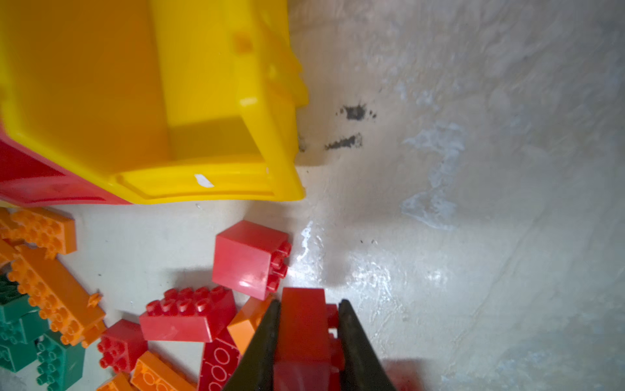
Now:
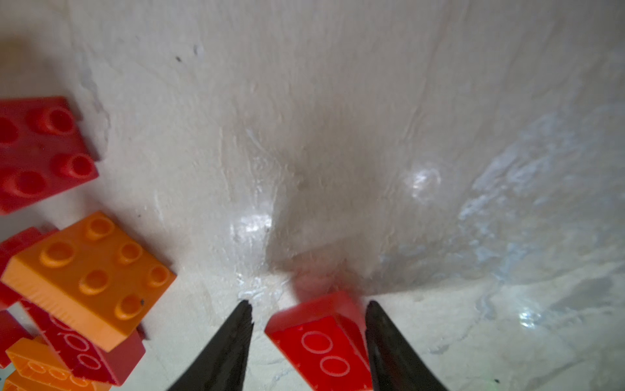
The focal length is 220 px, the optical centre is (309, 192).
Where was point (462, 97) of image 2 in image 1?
[506, 306]
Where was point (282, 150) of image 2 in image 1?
[400, 297]
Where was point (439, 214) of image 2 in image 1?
[485, 362]
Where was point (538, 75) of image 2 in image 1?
[546, 310]
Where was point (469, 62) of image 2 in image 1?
[511, 292]
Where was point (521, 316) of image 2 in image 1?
out of view
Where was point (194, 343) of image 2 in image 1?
out of view
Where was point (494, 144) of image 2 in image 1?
[521, 334]
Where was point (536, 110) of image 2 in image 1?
[545, 325]
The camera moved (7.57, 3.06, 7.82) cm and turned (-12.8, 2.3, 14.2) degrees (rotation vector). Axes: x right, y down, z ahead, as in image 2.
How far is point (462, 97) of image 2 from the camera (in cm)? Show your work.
In image 1: (506, 306)
Lens distortion: small, but non-square pixels can throw off triangulation
Depth ≈ 6.8 cm
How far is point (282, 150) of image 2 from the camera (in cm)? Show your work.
In image 1: (400, 297)
Lens distortion: small, but non-square pixels can throw off triangulation
Depth ≈ 8.2 cm
